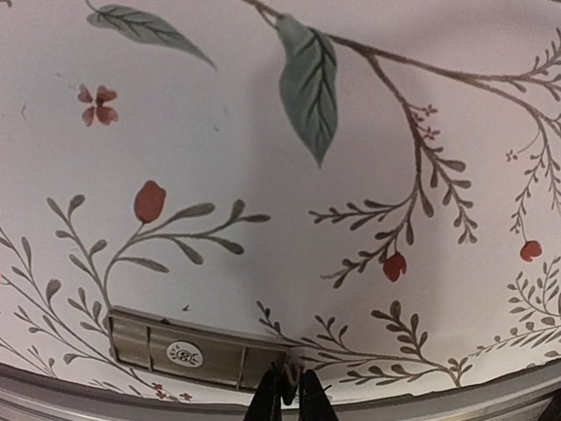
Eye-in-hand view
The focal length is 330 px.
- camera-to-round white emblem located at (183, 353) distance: 9.1 centimetres
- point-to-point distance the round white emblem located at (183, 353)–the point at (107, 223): 4.5 centimetres
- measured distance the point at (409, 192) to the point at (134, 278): 7.3 centimetres
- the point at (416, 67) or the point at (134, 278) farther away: the point at (134, 278)
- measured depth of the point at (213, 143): 6.8 centimetres
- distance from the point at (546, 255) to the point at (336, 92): 8.0 centimetres
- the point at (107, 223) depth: 7.6 centimetres
